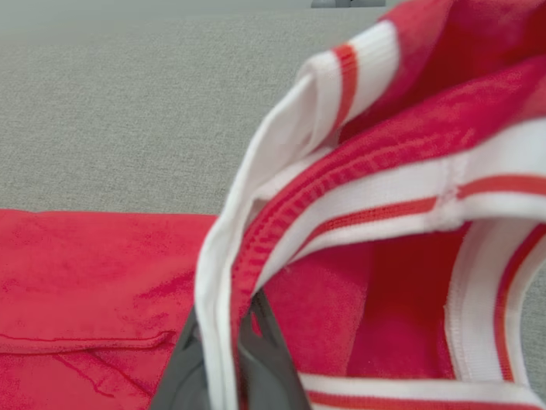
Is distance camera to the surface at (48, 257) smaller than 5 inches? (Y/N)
N

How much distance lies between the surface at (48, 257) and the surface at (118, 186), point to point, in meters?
0.067 meters

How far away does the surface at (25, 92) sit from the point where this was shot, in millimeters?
Roughly 357 millimeters.

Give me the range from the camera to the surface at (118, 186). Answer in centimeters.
Depth: 25.7 centimeters.

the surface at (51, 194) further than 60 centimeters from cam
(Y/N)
N

